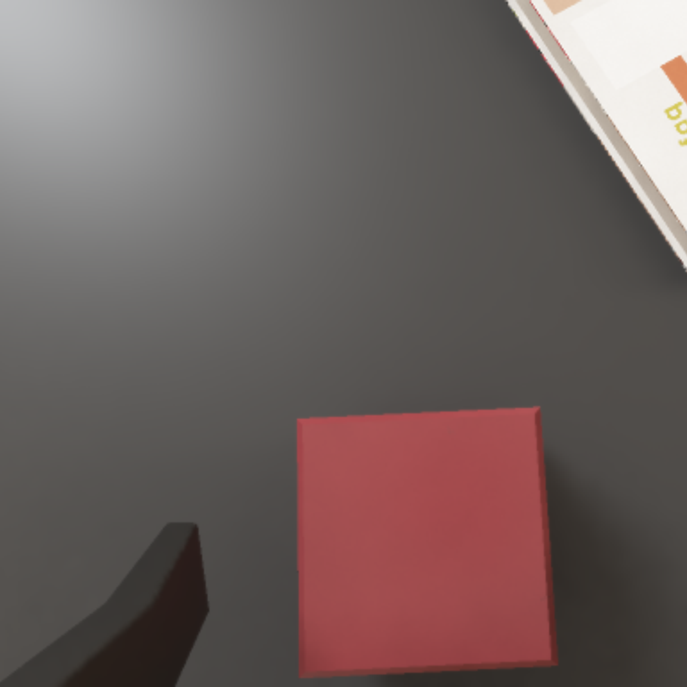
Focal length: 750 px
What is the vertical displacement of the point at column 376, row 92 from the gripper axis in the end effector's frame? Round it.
3 in up
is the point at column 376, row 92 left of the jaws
yes
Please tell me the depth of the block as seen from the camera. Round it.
6 in
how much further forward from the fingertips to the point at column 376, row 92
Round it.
4 in
